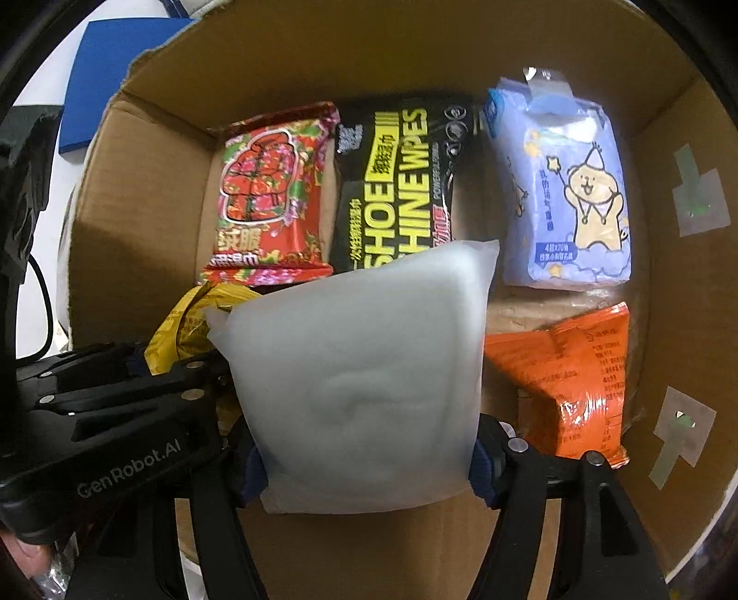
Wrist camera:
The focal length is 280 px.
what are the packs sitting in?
an open cardboard box
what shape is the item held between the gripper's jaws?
it's roughly rectangular and puffy, like a little pillow.
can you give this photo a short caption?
a black gripper holds a plain pale package above a box of colorful packs.
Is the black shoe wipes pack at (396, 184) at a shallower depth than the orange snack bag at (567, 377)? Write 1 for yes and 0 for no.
0
